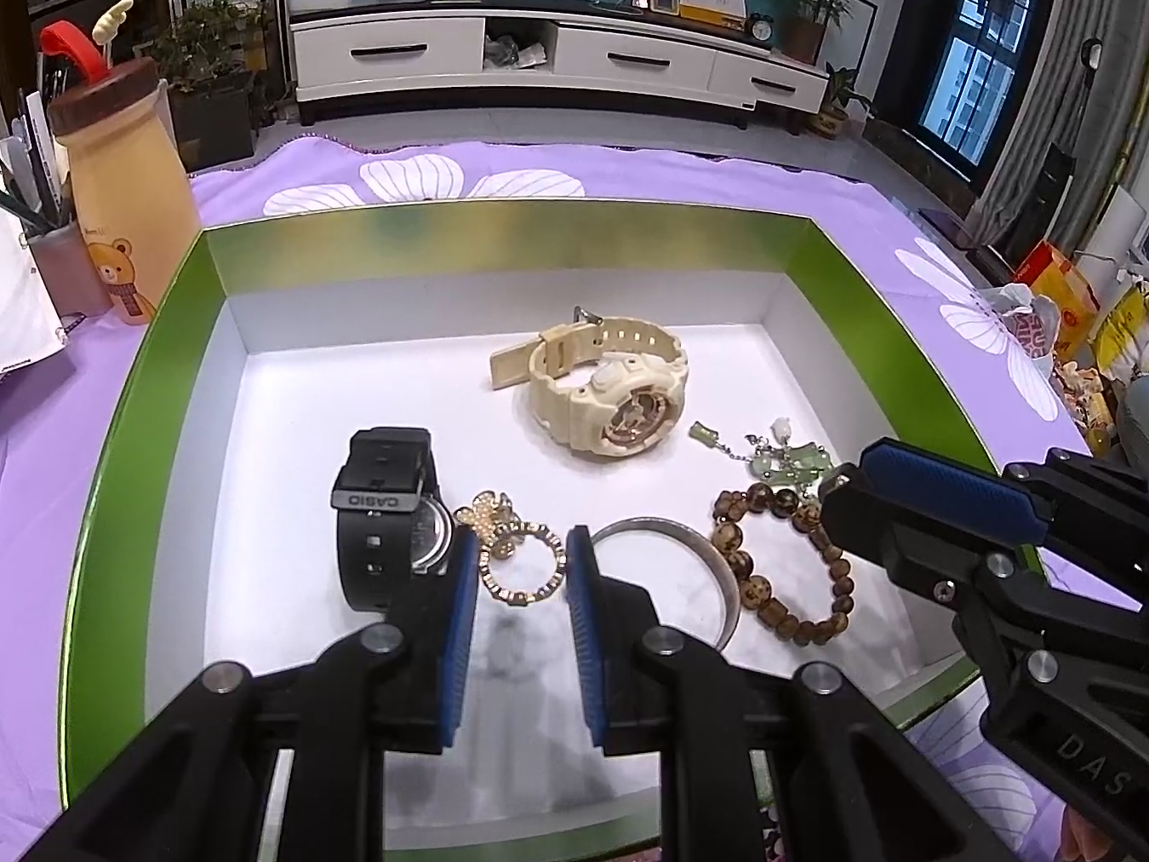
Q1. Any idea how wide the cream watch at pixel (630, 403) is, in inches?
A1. 3.1 in

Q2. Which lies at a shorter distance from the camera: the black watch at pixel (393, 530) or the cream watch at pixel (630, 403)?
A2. the black watch

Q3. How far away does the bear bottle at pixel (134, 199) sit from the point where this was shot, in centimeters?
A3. 19.3 cm

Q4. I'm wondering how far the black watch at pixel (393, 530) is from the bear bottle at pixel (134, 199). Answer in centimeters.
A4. 22.3 cm

